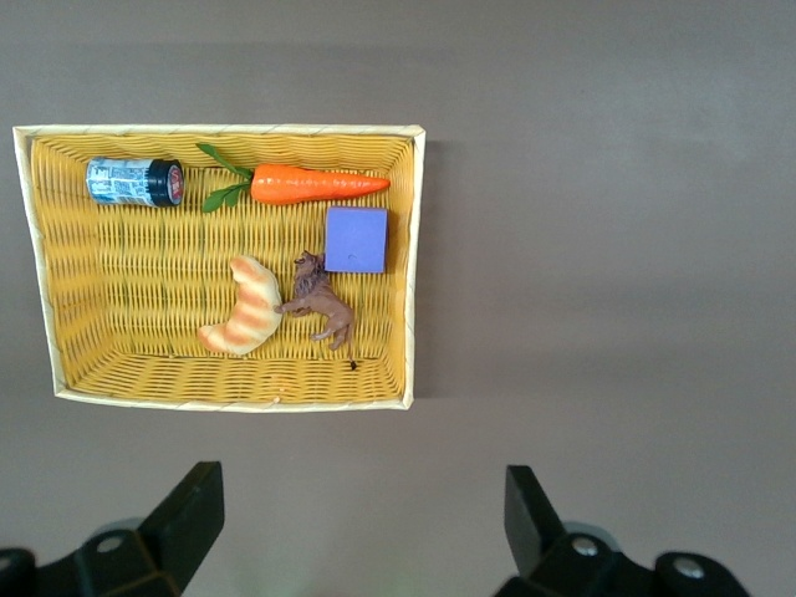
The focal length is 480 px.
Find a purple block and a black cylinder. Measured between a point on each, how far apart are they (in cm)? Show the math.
Purple block: at (357, 240), depth ≈ 48.3 cm
Black cylinder: at (131, 183), depth ≈ 47.6 cm
Difference across the image ≈ 23.2 cm
Depth difference = 48.3 - 47.6 = 0.7 cm
Straight-line distance = √(difference across the image² + depth difference²) = √(23.2² + 0.7²) = 23.2 cm
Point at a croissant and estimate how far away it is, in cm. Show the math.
Pixel: (245, 321)
Opposite edges: (227, 352), (266, 268)
Size in pixels = √((266 - 227)² + (352 - 268)²) = 93 px
True size ≈ 10.3 cm
Distance = focal length · true size / size in pixels = 480 · 10.3 / 93 = 53.2 cm
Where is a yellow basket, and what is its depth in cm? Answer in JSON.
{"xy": [50, 337], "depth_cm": 50.4}
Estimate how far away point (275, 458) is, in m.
0.604
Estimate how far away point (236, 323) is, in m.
0.526
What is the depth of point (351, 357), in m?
0.564
